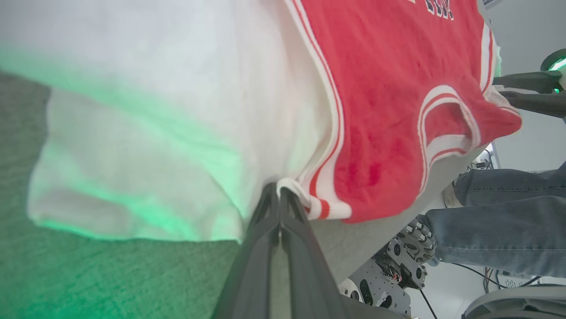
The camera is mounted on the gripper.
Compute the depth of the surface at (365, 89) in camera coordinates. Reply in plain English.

The distance from the camera to the surface at (365, 89) is 14.1 cm.

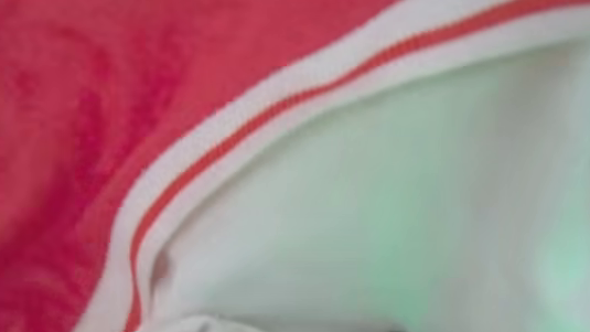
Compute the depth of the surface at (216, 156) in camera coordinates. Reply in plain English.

The distance from the camera to the surface at (216, 156) is 11.3 cm.

